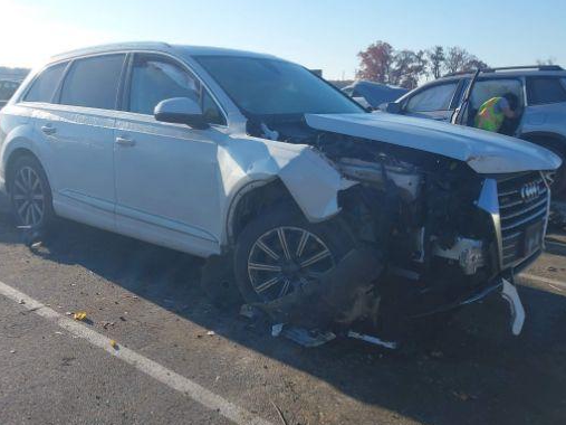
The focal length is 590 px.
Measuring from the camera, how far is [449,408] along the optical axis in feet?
10.6

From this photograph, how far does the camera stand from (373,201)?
12.4 ft

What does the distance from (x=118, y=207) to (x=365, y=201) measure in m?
2.32

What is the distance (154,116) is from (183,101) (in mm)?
392

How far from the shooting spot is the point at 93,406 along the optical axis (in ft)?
10.3

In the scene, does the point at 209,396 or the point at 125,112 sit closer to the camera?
the point at 209,396

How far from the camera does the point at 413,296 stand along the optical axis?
374 cm

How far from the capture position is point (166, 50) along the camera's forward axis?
4.84m

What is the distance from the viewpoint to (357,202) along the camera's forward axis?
3801 millimetres

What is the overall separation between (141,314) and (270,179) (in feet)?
4.83

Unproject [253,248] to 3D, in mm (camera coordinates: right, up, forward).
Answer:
(-201, -250, 4034)

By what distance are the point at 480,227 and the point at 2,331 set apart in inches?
129

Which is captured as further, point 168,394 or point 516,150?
point 516,150

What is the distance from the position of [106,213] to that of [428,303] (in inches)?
115

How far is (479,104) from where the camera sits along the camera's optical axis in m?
9.04

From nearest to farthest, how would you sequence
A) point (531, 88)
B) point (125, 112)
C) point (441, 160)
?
point (441, 160) < point (125, 112) < point (531, 88)

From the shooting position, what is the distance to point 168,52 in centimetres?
482

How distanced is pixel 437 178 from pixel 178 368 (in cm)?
200

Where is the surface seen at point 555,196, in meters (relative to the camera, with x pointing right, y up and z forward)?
(4.17, 0.25, 9.11)

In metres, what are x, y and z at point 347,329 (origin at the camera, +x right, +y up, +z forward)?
(0.43, -0.77, 3.88)

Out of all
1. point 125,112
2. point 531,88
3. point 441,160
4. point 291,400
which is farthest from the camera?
point 531,88

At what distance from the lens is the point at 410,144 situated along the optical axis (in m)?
3.71

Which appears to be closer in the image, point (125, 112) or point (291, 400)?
point (291, 400)
